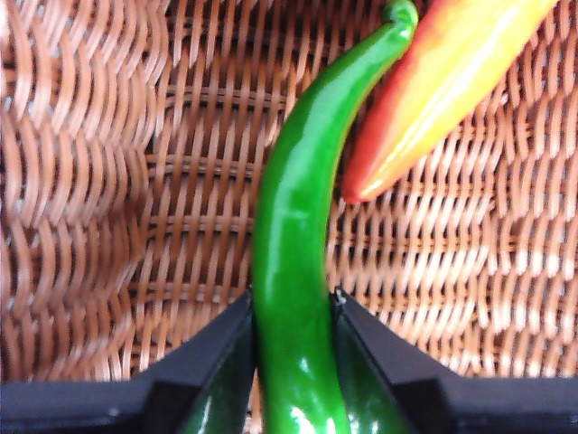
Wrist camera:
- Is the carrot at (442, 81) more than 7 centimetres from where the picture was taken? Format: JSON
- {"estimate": true}
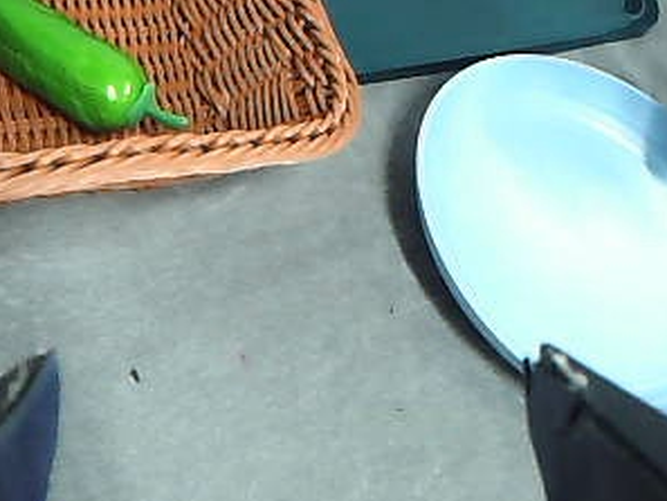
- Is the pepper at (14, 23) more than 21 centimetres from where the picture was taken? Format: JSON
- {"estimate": true}
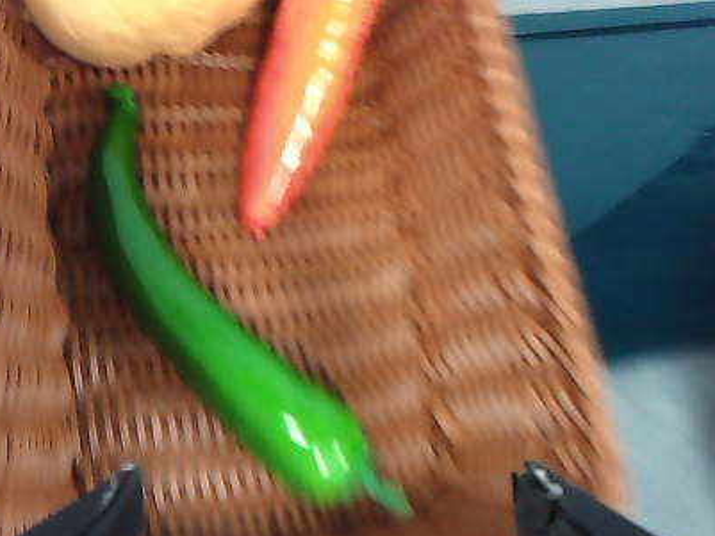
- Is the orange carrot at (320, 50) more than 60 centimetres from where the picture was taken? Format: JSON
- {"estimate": false}
